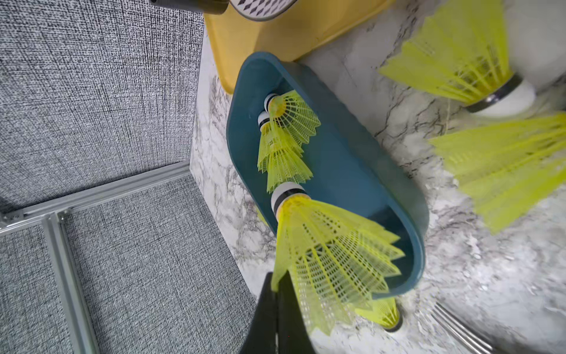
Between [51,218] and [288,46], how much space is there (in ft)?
2.493

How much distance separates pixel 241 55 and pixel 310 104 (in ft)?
0.697

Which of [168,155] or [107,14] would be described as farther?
[168,155]

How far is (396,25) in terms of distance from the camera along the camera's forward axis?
6.19 inches

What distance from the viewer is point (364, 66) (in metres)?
0.184

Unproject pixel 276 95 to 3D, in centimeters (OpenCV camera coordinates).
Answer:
(0.1, -9.2, 25.6)

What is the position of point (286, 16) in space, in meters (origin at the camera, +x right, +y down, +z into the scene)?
(0.012, -0.167, 0.229)

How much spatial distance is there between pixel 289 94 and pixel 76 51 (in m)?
0.401

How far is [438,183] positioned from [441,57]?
10.0 cm

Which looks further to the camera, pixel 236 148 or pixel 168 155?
pixel 168 155

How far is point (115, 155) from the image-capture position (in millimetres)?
588

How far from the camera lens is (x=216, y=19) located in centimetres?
33.2

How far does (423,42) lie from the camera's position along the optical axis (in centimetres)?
10.8

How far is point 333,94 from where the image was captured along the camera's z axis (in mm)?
207

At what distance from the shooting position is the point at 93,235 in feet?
1.946

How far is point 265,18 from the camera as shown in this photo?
7.89 inches

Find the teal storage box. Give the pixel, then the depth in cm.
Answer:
(353, 171), 22.2 cm

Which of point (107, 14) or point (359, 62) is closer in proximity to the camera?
point (359, 62)
